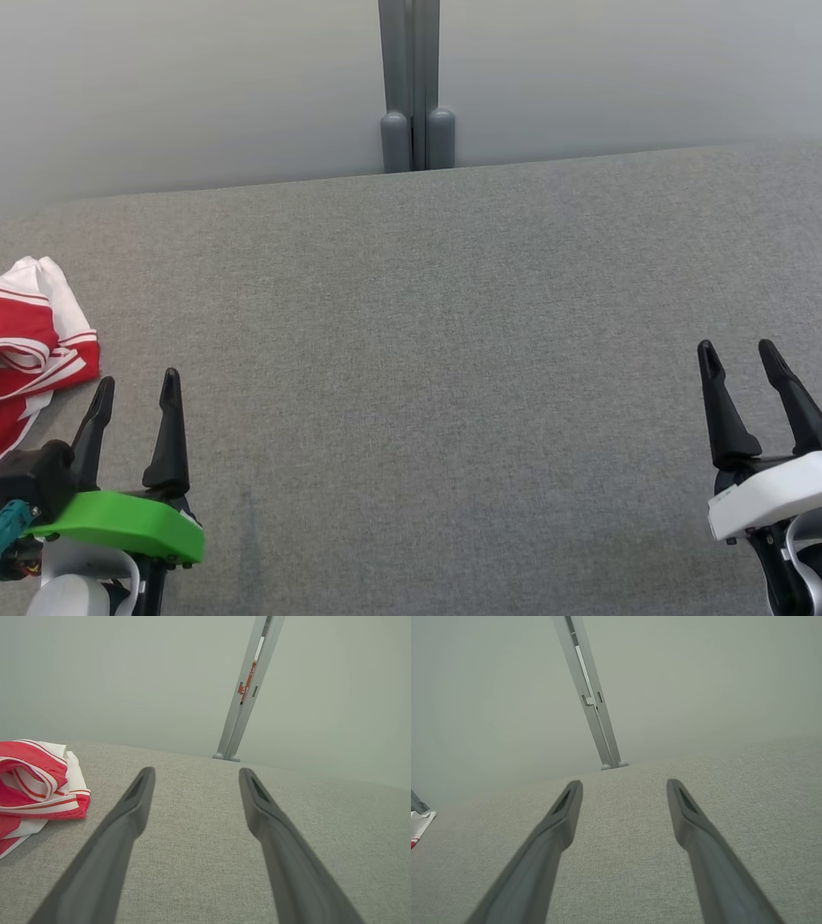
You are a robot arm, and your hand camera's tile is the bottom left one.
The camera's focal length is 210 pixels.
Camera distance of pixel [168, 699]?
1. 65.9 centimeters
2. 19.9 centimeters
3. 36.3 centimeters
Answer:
1. 65.9 centimeters
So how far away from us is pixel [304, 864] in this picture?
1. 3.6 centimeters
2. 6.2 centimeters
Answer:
2. 6.2 centimeters
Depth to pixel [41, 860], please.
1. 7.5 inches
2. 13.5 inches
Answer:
1. 7.5 inches
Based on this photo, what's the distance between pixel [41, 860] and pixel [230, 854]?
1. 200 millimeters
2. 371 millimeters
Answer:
1. 200 millimeters
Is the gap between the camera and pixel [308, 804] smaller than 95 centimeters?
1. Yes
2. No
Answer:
1. Yes
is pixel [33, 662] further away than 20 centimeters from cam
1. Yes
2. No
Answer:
1. Yes
